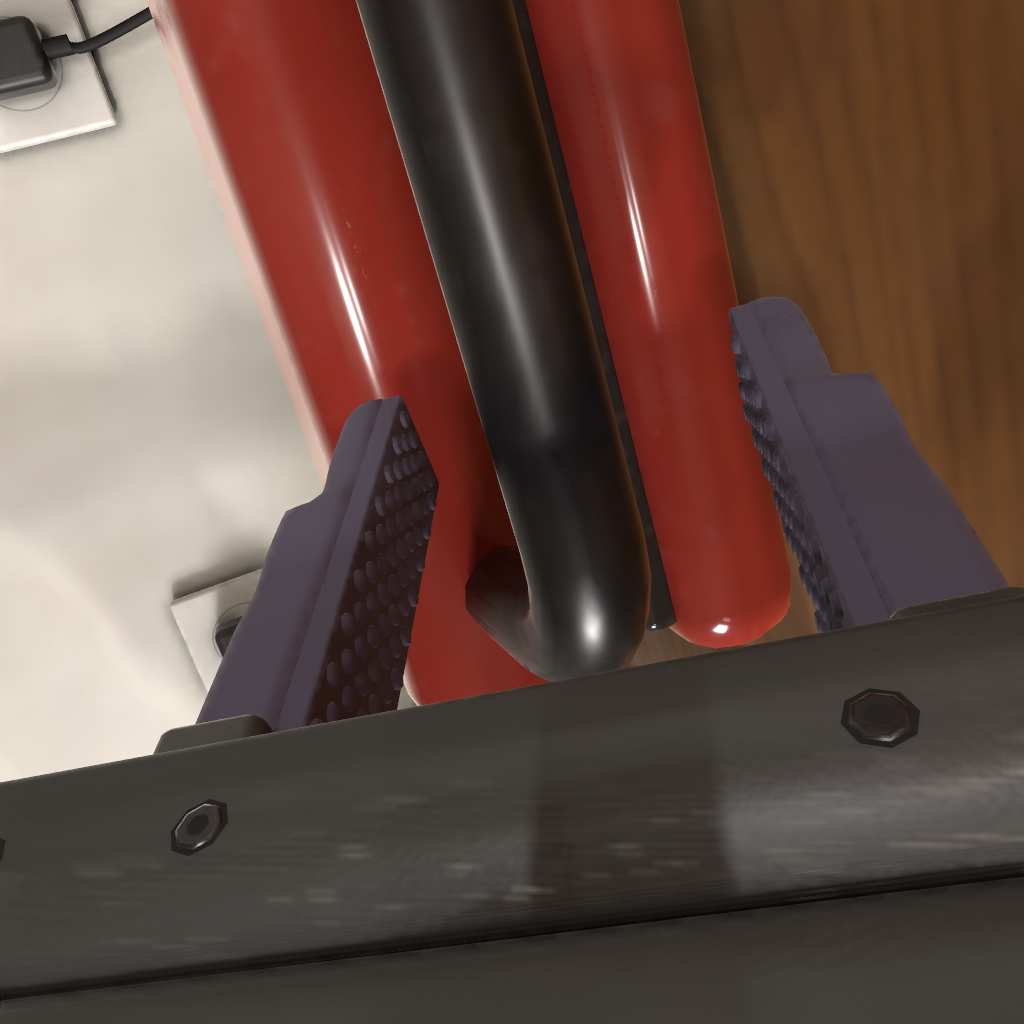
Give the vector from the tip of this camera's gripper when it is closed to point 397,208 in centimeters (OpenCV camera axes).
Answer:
(-3.5, -4.5, 3.2)

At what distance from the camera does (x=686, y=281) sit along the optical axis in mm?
203

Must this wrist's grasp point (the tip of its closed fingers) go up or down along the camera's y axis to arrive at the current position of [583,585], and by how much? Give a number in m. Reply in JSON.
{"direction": "down", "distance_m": 0.031}

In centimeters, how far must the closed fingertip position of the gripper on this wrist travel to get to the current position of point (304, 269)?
6.9

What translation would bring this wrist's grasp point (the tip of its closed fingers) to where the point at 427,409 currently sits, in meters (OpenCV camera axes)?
(-0.029, -0.003, 0.041)

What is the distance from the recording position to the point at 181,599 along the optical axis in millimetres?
603

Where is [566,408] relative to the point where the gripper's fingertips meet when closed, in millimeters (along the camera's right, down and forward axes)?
(-2, 3, -16)

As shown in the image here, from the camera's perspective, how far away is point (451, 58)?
119mm

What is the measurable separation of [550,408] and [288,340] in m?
0.086

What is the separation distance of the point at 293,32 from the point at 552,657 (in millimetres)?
129

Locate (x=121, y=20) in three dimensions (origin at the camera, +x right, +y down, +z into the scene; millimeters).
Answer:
(-236, -297, 528)

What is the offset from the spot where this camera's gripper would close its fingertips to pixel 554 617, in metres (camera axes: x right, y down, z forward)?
(-0.003, 0.037, -0.002)

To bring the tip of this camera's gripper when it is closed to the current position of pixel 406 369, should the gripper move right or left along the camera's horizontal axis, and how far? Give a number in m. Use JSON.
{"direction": "left", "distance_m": 0.033}

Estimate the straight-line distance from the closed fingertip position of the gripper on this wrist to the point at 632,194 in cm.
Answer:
7.1

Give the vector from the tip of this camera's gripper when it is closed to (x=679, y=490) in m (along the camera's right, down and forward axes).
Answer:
(0.031, 0.014, 0.067)

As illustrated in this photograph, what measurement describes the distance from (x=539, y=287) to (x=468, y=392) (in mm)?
69

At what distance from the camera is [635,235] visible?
19.9 cm

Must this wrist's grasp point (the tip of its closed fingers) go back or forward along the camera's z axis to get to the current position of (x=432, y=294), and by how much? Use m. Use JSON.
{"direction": "forward", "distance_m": 0.038}

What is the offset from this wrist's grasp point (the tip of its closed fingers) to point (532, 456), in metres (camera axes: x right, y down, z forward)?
(-0.007, 0.010, -0.014)

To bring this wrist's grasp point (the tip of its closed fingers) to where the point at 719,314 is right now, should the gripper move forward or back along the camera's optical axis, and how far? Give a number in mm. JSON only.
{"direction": "forward", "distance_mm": 58}
